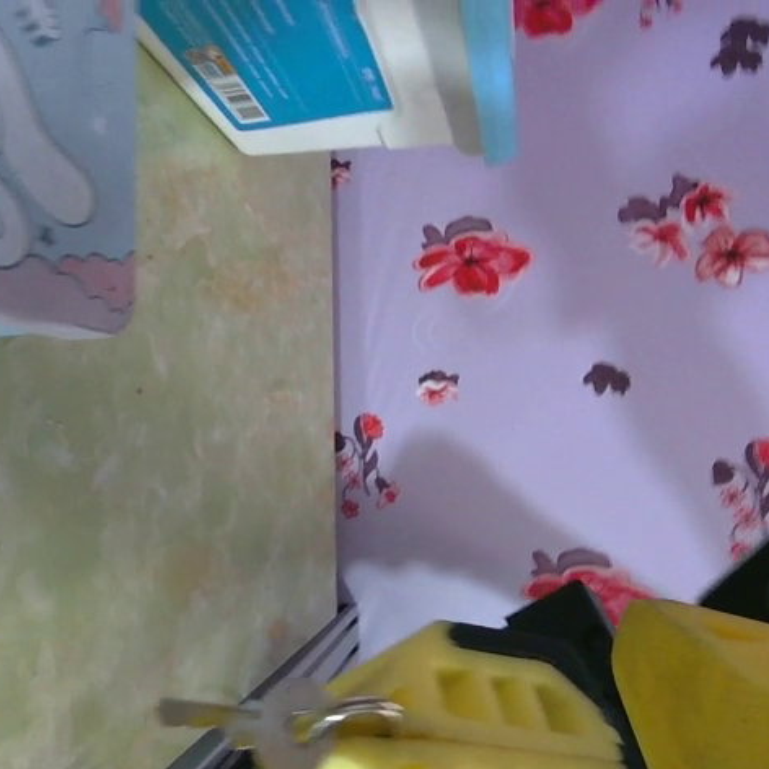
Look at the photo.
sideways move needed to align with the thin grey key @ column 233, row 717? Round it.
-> 1 cm left
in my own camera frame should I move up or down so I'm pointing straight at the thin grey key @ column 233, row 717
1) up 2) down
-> 2)
